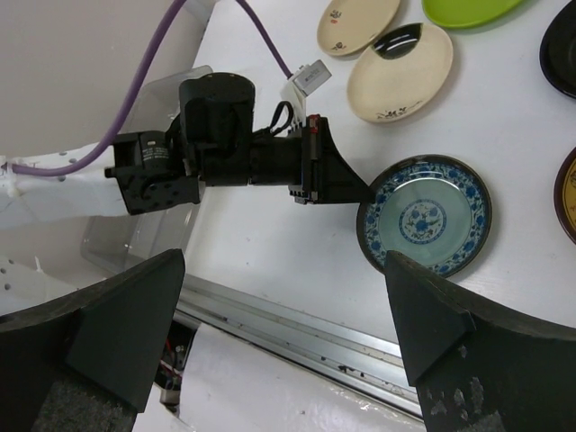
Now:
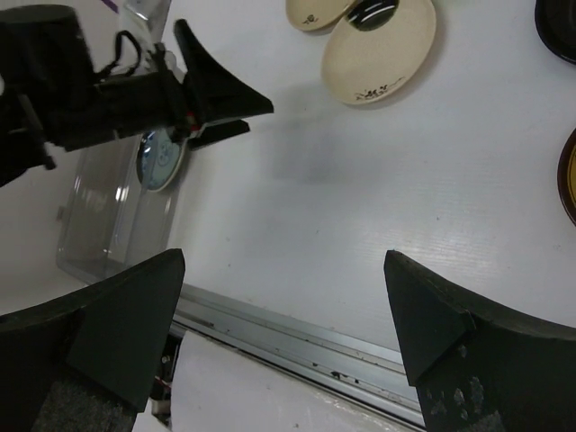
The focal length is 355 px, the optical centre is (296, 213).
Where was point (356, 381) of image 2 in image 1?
[362, 374]
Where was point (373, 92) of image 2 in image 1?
[393, 112]
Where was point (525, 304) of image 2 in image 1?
[521, 306]
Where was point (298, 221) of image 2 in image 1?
[316, 225]
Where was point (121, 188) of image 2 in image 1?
hidden
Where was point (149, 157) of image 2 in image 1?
hidden
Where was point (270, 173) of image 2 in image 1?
hidden
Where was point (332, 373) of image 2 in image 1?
[339, 367]
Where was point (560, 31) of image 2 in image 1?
[561, 70]
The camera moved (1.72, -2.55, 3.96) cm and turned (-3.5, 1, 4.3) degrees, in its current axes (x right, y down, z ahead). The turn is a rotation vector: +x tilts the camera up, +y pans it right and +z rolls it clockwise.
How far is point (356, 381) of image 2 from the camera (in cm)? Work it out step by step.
Same point in image 1: (362, 374)
Lens distortion: small
With the camera's turn undone = (362, 374) rotated by (3.5, -1, -4.3) degrees = (365, 343)
Disparity in y = 343 - 381 = -38 px
Pixels from centre = 343 - 213 = 130 px
Depth = (focal length × move down - pixels from centre × move ahead) / disparity = (355 × (-2.55) - 130 × 3.96) / (-38) = (-905.25 - 514.8) / (-38) = -1420.05 / (-38) = 37.4 cm
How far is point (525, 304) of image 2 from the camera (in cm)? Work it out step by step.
Same point in image 1: (521, 306)
Lens distortion: small
With the camera's turn undone = (521, 306) rotated by (3.5, -1, -4.3) degrees = (515, 266)
Disparity in y = 266 - 304 = -38 px
Pixels from centre = 266 - 213 = 53 px
Depth = (focal length × move down - pixels from centre × move ahead) / disparity = (355 × (-2.55) - 53 × 3.96) / (-38) = (-905.25 - 209.88) / (-38) = -1115.13 / (-38) = 29.3 cm
